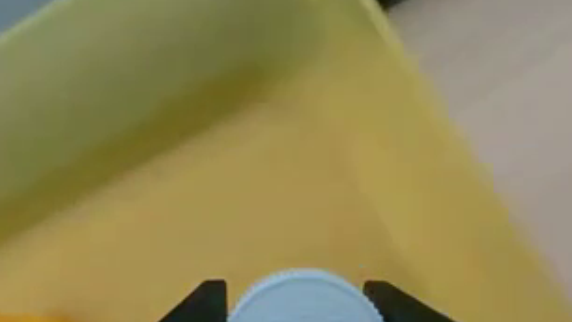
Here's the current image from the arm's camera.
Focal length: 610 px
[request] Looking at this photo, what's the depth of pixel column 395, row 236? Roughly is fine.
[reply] about 15 centimetres
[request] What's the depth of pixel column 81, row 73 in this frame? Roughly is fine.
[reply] about 12 centimetres
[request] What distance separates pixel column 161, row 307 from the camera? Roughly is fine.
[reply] about 15 centimetres
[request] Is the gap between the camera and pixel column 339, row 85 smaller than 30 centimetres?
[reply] yes
